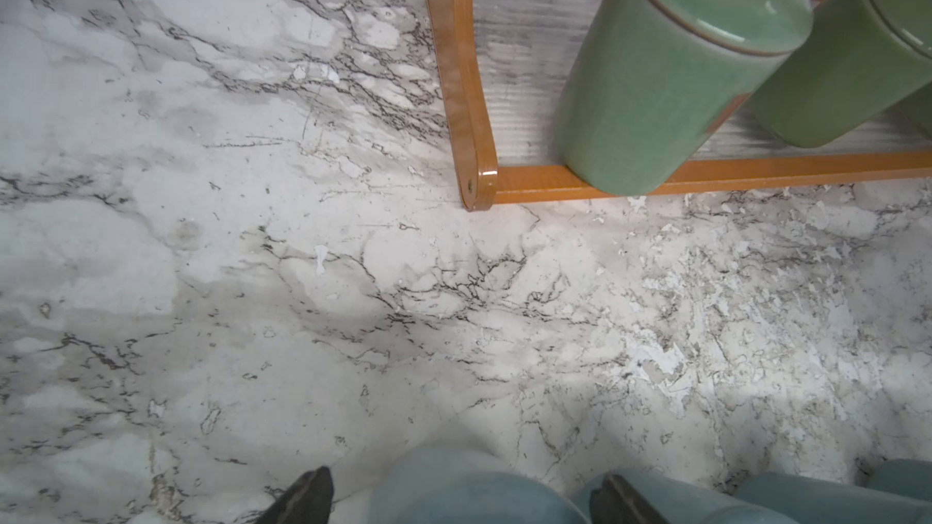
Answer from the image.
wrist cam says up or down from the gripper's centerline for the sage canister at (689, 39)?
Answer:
Up
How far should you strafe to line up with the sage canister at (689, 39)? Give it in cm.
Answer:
8.2 cm right
